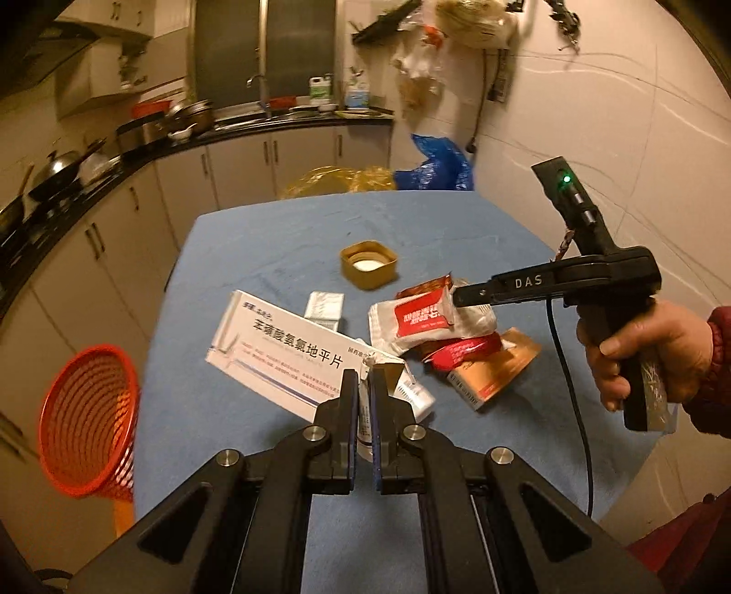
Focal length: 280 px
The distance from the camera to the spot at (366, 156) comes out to 1.52 meters.
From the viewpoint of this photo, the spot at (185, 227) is 1.48 meters away.
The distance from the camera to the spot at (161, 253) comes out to 1.30 meters.
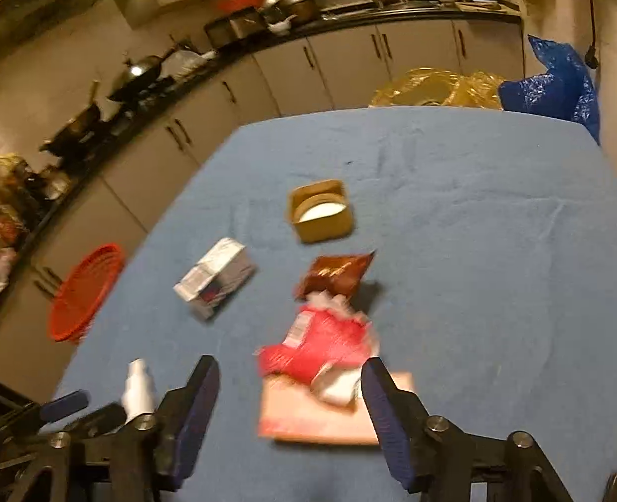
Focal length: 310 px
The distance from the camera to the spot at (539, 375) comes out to 0.17 meters.
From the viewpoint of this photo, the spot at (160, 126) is 1.06 meters away.
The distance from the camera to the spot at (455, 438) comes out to 0.07 meters.
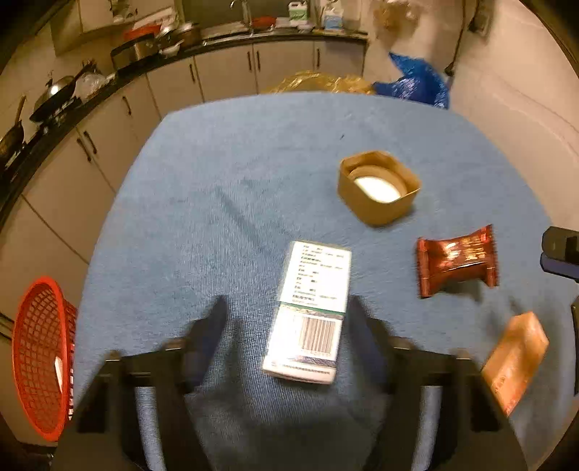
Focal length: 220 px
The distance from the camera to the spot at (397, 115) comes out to 0.30 meters.
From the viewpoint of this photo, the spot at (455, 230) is 0.17 meters away.
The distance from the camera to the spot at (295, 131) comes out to 0.26 meters.
